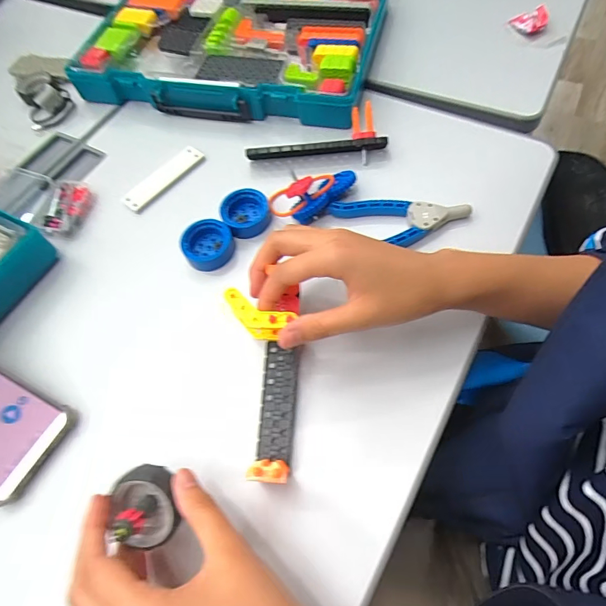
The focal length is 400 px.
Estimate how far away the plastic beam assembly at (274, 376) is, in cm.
29.9
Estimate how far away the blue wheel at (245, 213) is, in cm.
40.2
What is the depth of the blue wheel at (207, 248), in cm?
39.1
